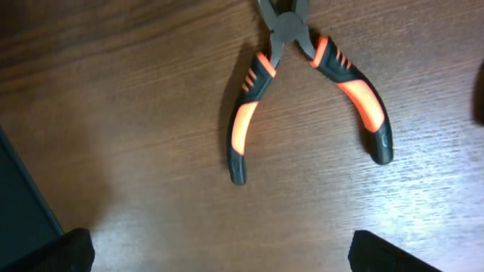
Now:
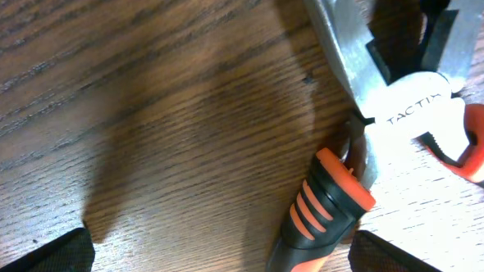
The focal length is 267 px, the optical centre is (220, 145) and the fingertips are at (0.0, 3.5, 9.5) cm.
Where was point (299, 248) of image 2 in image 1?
[244, 98]
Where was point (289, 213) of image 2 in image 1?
[242, 87]
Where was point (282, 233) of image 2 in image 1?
[238, 99]
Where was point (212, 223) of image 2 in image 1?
[204, 96]
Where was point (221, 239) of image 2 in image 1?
[208, 107]
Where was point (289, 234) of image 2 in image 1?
[241, 98]
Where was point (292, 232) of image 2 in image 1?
[242, 95]
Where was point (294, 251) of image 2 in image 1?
[241, 100]
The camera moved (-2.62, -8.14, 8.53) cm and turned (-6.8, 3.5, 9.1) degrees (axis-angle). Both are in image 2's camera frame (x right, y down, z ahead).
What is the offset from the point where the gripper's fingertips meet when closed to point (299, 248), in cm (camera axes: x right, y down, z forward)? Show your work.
Same point in image 1: (244, 98)
Lens distortion: small
With the camera's turn undone = (244, 98) rotated by (6.8, -3.5, -9.1) degrees = (218, 63)
Disparity in y = 63 - 248 = -185 px
Pixels from centre = 63 - 145 = -82 px
Depth = (focal length * move down - pixels from centre * move ahead) / disparity = (267 * (-8.14) - (-82) * 8.53) / (-185) = (-2173.38 - (-699.46)) / (-185) = -1473.92 / (-185) = 8.0 cm
Right of the camera = (x - centre x) * depth / focal length = (299 - 220) * 8.0 / 267 = 2.4 cm
Down from the camera = (y - centre y) * depth / focal length = (248 - 145) * 8.0 / 267 = 3.1 cm
Offset = (right, down, depth) - fingertips = (2.4, 3.1, 8.0) - (0.0, 3.5, 9.5) = (2.4, -0.4, -1.5) cm
Would the fingertips close on that exact spot? maybe
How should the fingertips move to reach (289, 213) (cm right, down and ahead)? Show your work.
Same point in image 1: (242, 87)
Lens distortion: small
With the camera's turn undone = (242, 87) rotated by (6.8, -3.5, -9.1) degrees = (214, 51)
Disparity in y = 51 - 213 = -162 px
Pixels from centre = 51 - 145 = -94 px
Depth = (focal length * move down - pixels from centre * move ahead) / disparity = (267 * (-8.14) - (-94) * 8.53) / (-162) = (-2173.38 - (-801.82)) / (-162) = -1371.56 / (-162) = 8.5 cm
Right of the camera = (x - centre x) * depth / focal length = (289 - 220) * 8.5 / 267 = 2.2 cm
Down from the camera = (y - centre y) * depth / focal length = (213 - 145) * 8.5 / 267 = 2.2 cm
Offset = (right, down, depth) - fingertips = (2.2, 2.2, 8.5) - (0.0, 3.5, 9.5) = (2.2, -1.3, -1.0) cm
Would the fingertips close on that exact spot? maybe
